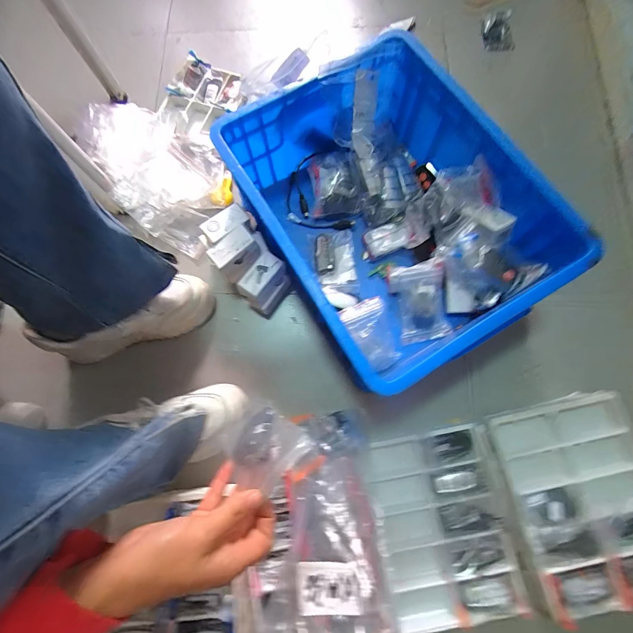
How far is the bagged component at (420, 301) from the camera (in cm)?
51.8
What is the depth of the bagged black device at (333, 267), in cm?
54.1
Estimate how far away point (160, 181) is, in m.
0.532
